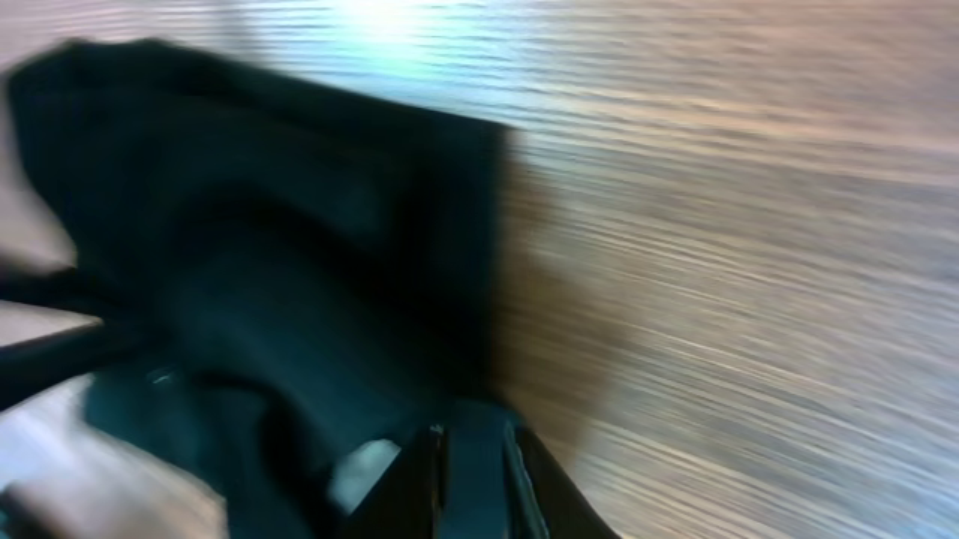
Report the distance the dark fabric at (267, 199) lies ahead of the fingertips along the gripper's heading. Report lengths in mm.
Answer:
93 millimeters
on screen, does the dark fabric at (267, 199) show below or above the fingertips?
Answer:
Above
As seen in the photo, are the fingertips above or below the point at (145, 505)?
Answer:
Above
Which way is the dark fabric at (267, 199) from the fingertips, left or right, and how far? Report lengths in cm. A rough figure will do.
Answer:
Left 7 centimeters
